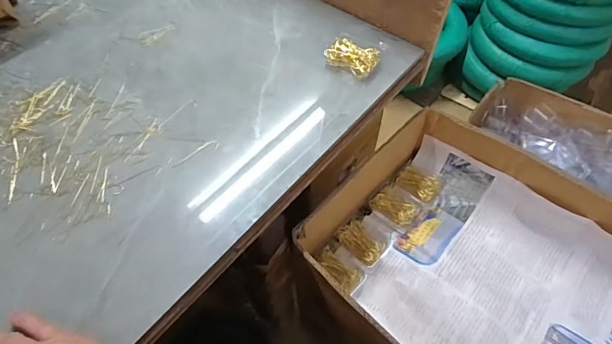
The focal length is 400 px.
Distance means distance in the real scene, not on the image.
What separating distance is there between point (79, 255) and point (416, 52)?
1.737 ft

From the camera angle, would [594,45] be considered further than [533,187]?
Yes

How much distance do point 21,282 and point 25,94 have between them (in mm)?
284

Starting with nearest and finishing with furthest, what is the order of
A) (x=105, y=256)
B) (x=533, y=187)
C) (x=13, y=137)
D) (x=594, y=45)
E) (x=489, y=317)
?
(x=105, y=256), (x=13, y=137), (x=489, y=317), (x=533, y=187), (x=594, y=45)

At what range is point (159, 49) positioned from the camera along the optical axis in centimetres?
61.5

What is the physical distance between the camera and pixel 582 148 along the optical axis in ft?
2.928

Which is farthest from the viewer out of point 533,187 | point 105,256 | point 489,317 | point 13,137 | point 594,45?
point 594,45

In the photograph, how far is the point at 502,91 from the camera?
1000 mm

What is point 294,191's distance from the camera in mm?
477

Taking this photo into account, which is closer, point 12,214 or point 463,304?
point 12,214

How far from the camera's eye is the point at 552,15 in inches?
52.23

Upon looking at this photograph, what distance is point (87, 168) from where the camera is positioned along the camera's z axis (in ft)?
1.559

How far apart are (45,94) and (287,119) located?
33.3cm

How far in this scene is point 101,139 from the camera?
19.73 inches

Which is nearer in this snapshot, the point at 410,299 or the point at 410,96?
the point at 410,299

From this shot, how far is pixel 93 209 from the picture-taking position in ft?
1.460

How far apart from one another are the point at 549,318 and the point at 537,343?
45mm

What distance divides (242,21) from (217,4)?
2.67 inches

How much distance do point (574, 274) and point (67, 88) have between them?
784 millimetres

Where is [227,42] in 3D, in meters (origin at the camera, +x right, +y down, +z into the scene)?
(-0.122, -0.202, 0.621)

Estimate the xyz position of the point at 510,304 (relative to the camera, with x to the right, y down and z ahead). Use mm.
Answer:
(292, 189, 568)

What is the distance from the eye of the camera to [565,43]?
136.4 centimetres

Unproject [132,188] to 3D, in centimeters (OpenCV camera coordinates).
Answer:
(-20.2, 2.0, 46.3)
